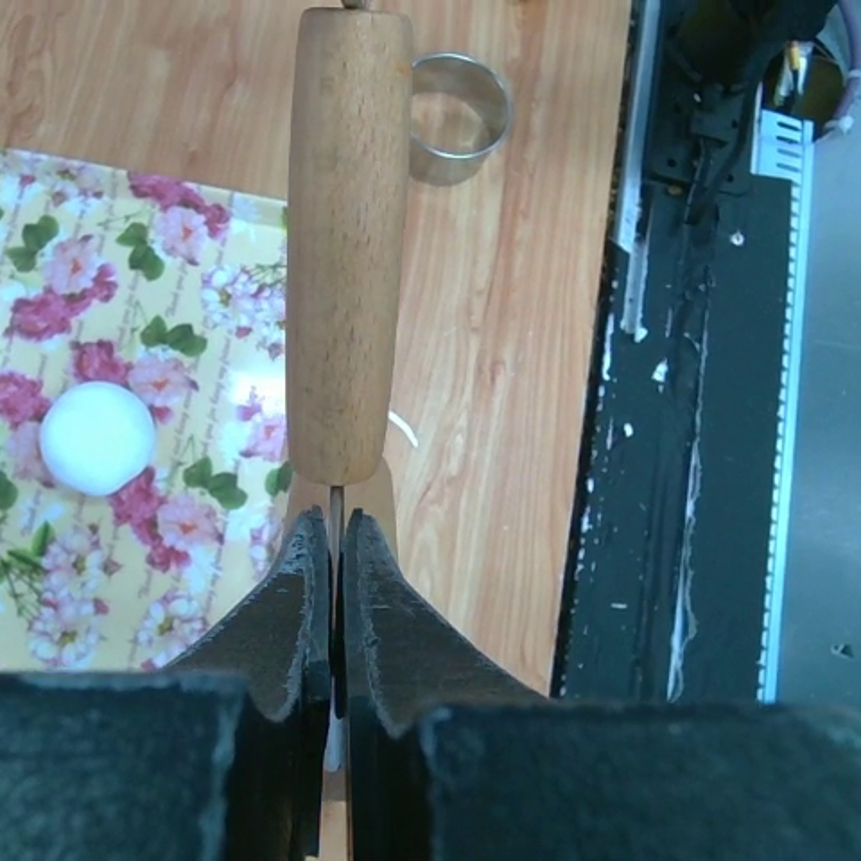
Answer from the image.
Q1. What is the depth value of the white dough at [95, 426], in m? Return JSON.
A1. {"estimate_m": 0.395}

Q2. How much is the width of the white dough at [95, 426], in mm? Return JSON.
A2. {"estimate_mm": 57}

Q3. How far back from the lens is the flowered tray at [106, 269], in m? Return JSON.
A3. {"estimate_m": 0.442}

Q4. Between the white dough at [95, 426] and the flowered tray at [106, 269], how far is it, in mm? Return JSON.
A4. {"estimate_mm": 102}

